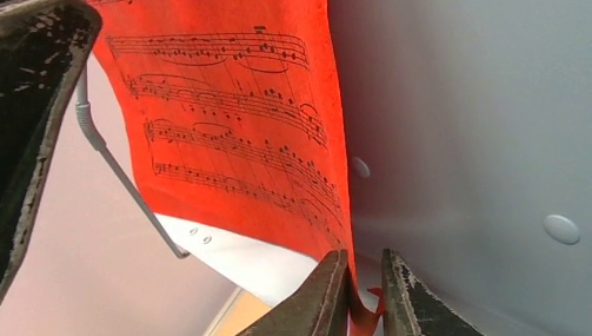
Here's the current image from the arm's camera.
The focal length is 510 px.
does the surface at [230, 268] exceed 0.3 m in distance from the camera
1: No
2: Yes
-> 1: No
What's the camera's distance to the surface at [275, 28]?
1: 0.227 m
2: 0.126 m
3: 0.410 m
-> 2: 0.126 m
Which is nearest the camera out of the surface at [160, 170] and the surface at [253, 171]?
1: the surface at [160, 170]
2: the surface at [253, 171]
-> 2: the surface at [253, 171]
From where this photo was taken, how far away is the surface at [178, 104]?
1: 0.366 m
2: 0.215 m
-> 2: 0.215 m
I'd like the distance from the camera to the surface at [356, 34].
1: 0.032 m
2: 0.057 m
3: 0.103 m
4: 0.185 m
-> 3: 0.103 m
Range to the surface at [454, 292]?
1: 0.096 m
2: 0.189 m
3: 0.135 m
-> 3: 0.135 m
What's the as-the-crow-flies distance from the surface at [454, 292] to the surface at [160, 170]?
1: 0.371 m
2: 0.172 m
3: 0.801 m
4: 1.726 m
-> 2: 0.172 m
